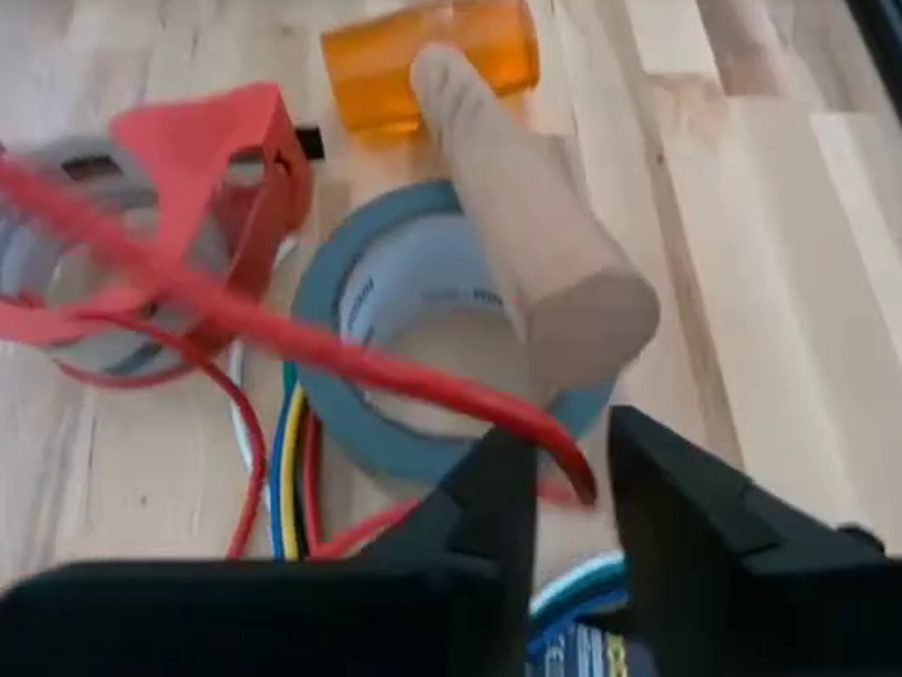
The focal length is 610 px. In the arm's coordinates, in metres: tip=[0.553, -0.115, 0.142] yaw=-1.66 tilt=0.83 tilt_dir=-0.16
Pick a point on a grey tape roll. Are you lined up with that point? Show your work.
Grey tape roll: pixel (8, 252)
Spot straight below the gripper: (510, 549)
Error right in the picture ~ -0.188 m
Error up in the picture ~ 0.094 m
Picture right, in the arm's axes = (cos(yaw), sin(yaw)) = (cos(-1.66), sin(-1.66)) = (-0.089, -0.996)
Picture up, in the arm's axes = (-sin(yaw), cos(yaw)) = (0.996, -0.089)
Move = error right * picture right + error up * picture up = -0.188 * (-0.089, -0.996) + 0.094 * (0.996, -0.089) = (0.110, 0.179) m
Target = tip + move = (0.553, -0.115) + (0.110, 0.179) = (0.663, 0.064) m
Distance to move = sqrt(0.110**2 + 0.179**2) = 0.210 m
Lined up (within 0.02 m)? 0.210 >= 0.02, so no
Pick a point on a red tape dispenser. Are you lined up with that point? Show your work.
Red tape dispenser: pixel (196, 170)
Spot straight below the gripper: (510, 549)
Error right in the picture ~ -0.119 m
Error up in the picture ~ 0.121 m
Picture right, in the arm's axes = (cos(yaw), sin(yaw)) = (cos(-1.66), sin(-1.66)) = (-0.089, -0.996)
Picture up, in the arm's axes = (-sin(yaw), cos(yaw)) = (0.996, -0.089)
Move = error right * picture right + error up * picture up = -0.119 * (-0.089, -0.996) + 0.121 * (0.996, -0.089) = (0.131, 0.108) m
Target = tip + move = (0.553, -0.115) + (0.131, 0.108) = (0.684, -0.007) m
Distance to move = sqrt(0.131**2 + 0.108**2) = 0.170 m
Lined up (within 0.02 m)? 0.170 >= 0.02, so no
